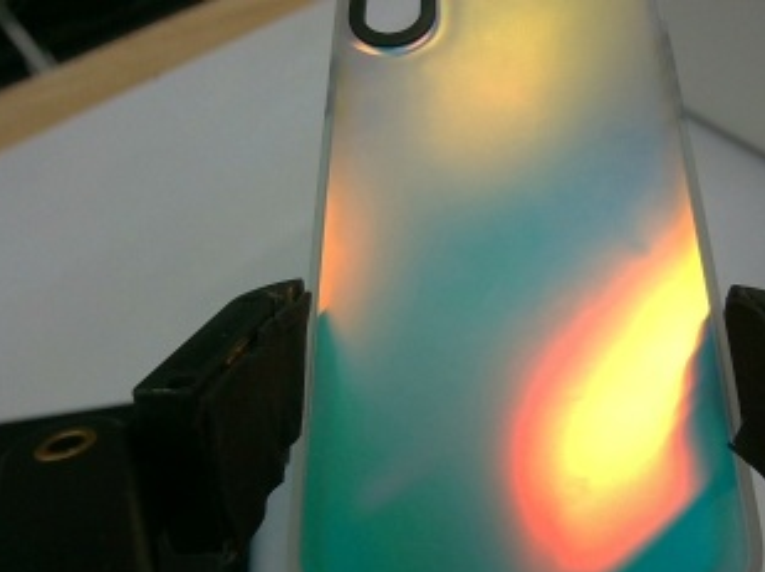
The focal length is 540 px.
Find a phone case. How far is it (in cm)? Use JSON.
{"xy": [523, 469], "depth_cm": 8.4}
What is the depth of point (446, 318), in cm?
9.2
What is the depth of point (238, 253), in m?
0.237
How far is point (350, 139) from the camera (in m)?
0.104
